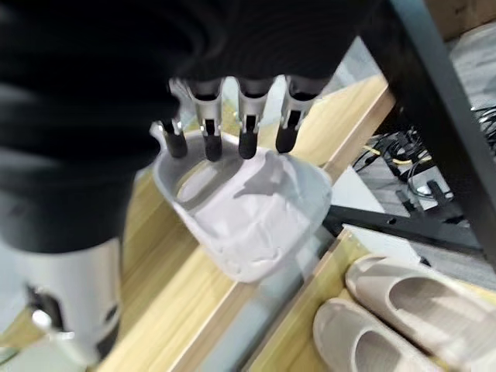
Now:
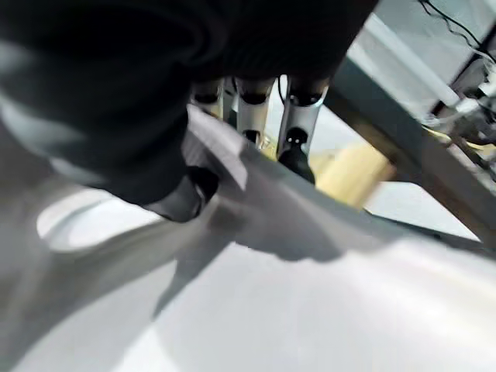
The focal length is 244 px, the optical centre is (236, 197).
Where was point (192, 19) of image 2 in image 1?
on the gripper
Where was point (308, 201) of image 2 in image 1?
moved
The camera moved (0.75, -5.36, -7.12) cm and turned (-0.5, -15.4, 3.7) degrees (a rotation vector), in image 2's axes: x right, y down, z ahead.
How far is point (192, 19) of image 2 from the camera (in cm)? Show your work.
Same point in image 1: it moves with the camera, so can't triangulate
Estimated depth: about 4.5 cm
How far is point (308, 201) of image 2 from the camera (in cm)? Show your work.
Same point in image 1: it moved, so can't triangulate
Estimated depth: about 10.0 cm
